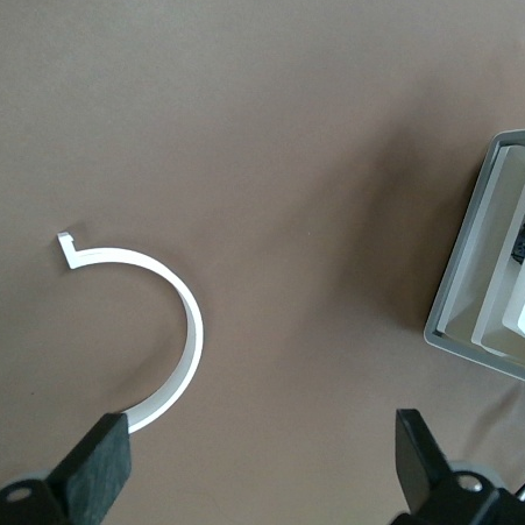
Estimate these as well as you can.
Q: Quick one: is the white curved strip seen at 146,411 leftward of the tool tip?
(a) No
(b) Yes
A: (b) Yes
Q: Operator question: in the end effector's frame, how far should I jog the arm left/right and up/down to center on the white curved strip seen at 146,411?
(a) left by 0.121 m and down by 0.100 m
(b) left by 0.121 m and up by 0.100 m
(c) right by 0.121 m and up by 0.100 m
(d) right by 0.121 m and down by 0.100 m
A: (a) left by 0.121 m and down by 0.100 m
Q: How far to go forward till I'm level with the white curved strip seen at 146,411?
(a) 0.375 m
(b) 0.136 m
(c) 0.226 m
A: (c) 0.226 m
